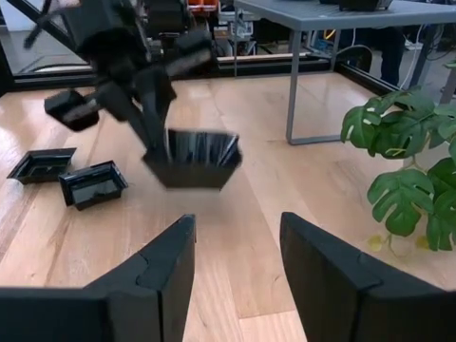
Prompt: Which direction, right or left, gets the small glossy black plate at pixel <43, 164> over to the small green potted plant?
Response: right

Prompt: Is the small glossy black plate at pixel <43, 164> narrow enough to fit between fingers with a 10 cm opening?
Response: Yes.

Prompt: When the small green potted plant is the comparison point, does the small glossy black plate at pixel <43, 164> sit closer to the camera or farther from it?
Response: farther

